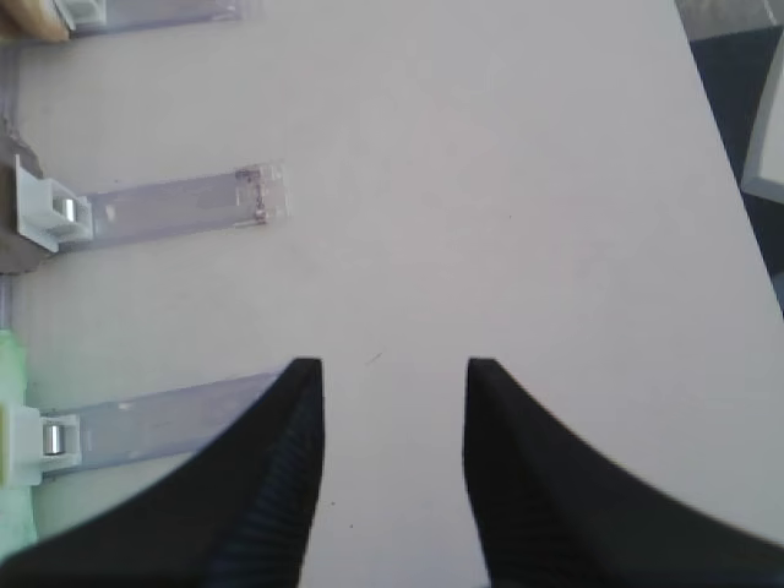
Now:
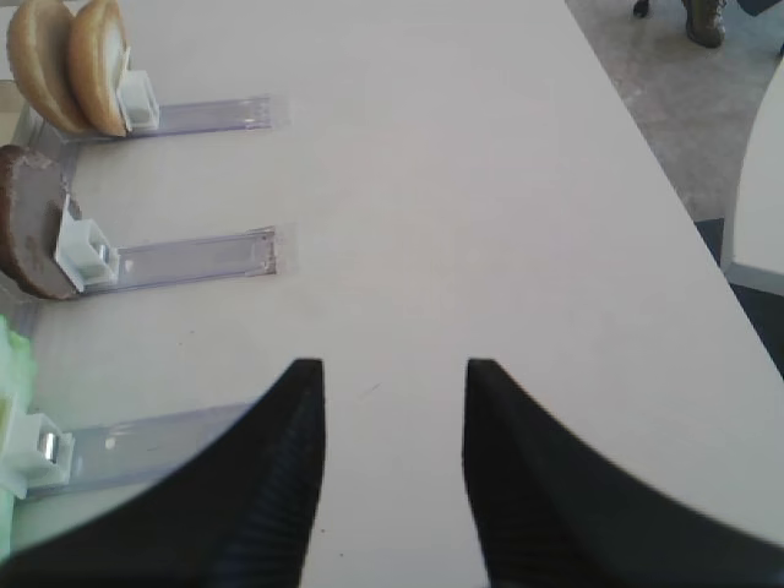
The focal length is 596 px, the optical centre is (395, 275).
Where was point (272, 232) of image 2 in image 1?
[257, 172]
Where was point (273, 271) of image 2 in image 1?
[262, 221]
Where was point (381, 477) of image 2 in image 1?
[386, 450]
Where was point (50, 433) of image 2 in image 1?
[53, 425]
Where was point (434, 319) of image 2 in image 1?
[437, 277]
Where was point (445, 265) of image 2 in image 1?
[449, 210]
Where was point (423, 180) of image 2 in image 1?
[425, 97]
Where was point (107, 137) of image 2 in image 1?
[48, 36]
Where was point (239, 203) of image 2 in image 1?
[215, 130]
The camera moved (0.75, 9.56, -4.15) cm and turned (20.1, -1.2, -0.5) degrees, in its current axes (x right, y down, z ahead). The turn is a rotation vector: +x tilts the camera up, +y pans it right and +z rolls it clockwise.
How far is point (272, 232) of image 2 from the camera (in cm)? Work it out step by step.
In image 1: (257, 172)
Lens distortion: small
With the camera's turn undone = (257, 172) rotated by (-20.1, 1.2, 0.5) degrees = (270, 382)
Disparity in y = 382 − 232 = 150 px
Pixels from centre = 382 − 275 = 107 px
Depth = (focal length × move down − pixels from centre × move ahead) ÷ disparity = (596 × 9.56 − 107 × (-4.15)) ÷ 150 = (5697.76 − (-444.05)) ÷ 150 = 6141.81 ÷ 150 = 40.9 cm
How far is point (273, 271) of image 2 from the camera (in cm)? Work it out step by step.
In image 1: (262, 221)
Lens distortion: small
With the camera's turn undone = (262, 221) rotated by (-20.1, 1.2, 0.5) degrees = (271, 432)
Disparity in y = 432 − 271 = 161 px
Pixels from centre = 432 − 275 = 157 px
Depth = (focal length × move down − pixels from centre × move ahead) ÷ disparity = (596 × 9.56 − 157 × (-4.15)) ÷ 161 = (5697.76 − (-651.55)) ÷ 161 = 6349.31 ÷ 161 = 39.4 cm
